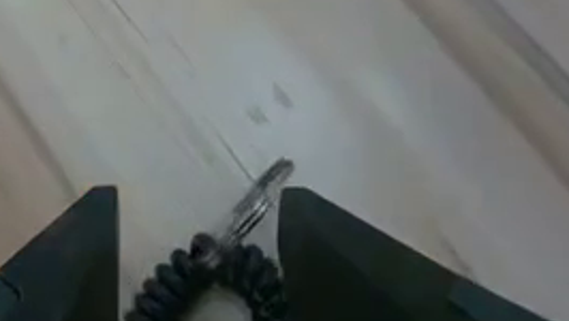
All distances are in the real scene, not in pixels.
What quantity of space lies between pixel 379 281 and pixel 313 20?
7.7cm

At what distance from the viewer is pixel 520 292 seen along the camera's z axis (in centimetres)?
13.6

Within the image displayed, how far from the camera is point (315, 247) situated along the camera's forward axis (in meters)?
0.09

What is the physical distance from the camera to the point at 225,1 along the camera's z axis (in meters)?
0.14

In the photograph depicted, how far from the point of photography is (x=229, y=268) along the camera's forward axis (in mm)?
131

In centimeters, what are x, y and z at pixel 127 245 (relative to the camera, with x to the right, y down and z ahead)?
(-3.0, 1.6, 13.2)

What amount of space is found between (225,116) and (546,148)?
5.9cm

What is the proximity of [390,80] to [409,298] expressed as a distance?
74 millimetres

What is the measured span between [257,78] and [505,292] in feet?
0.19

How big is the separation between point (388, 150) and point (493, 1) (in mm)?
37

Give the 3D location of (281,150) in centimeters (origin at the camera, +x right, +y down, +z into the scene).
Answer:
(-0.1, -0.2, 13.8)

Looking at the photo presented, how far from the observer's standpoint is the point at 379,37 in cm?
14.4

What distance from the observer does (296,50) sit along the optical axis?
142 mm

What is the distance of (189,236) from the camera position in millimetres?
133

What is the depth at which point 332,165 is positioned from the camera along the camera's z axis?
5.43 inches

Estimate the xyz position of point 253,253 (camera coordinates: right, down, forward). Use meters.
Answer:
(-0.006, 0.017, 0.132)

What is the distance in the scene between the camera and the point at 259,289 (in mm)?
130

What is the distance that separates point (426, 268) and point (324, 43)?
0.229 feet
